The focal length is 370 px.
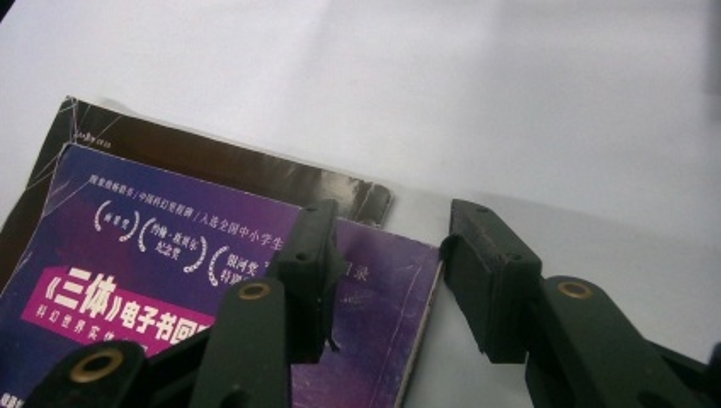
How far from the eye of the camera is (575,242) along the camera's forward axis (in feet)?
0.327

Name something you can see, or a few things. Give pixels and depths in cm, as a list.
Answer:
- brown book (211,162): 15.9 cm
- purple cover (172,274): 13.8 cm

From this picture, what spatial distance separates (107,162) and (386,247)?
0.142 metres

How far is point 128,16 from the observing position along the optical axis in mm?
251

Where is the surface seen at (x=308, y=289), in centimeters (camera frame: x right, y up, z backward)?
(-1.0, -1.6, -7.1)

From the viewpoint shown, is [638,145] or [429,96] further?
[429,96]

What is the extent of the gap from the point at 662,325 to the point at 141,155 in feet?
0.687

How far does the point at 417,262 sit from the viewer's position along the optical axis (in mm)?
111

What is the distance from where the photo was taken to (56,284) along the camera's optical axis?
0.523 feet

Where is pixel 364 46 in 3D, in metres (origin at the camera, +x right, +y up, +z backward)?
(0.002, 0.066, -0.154)

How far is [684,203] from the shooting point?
0.305 ft

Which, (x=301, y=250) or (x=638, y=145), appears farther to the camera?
(x=638, y=145)

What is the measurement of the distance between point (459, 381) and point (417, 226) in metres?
0.046

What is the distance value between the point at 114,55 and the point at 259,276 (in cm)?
22.0

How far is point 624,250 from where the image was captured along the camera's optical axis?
0.311 ft

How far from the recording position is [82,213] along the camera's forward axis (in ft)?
0.551

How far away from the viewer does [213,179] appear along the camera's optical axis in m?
0.155

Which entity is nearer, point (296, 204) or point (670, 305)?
point (670, 305)
